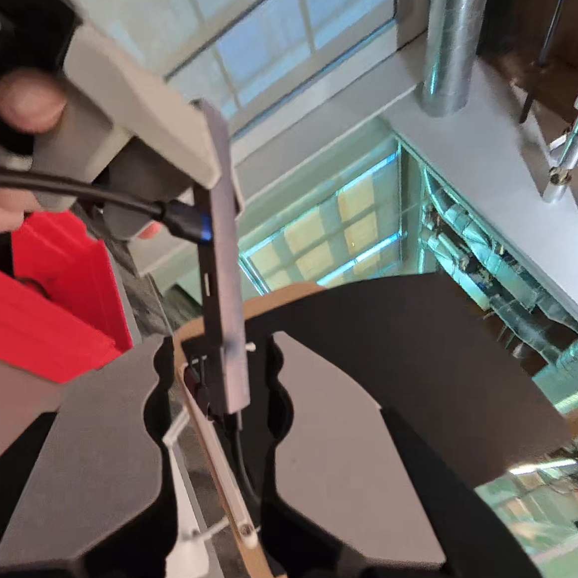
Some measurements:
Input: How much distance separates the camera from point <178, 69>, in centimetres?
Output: 302
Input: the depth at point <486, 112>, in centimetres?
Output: 349
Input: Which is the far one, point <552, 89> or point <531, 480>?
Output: point <531, 480>
